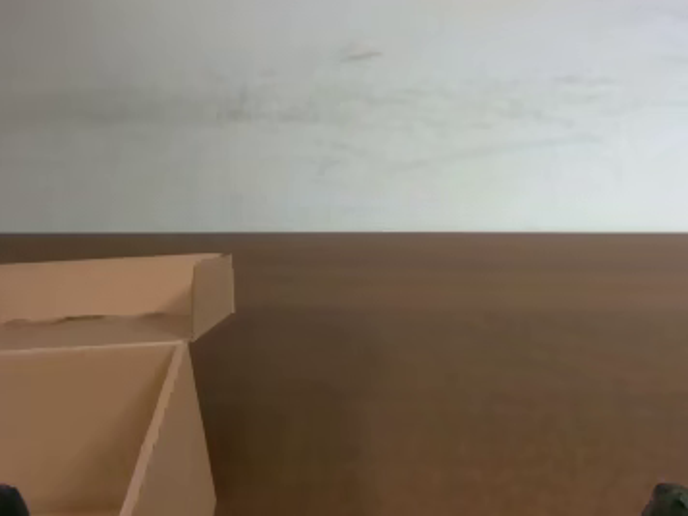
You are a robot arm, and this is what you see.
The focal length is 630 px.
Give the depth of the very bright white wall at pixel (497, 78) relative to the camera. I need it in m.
0.572
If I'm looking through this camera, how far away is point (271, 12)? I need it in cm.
56.8
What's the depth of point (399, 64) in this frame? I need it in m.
0.576
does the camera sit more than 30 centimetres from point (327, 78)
yes
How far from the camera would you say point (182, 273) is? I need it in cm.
41.6
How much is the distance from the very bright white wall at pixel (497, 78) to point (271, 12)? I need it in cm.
21.0
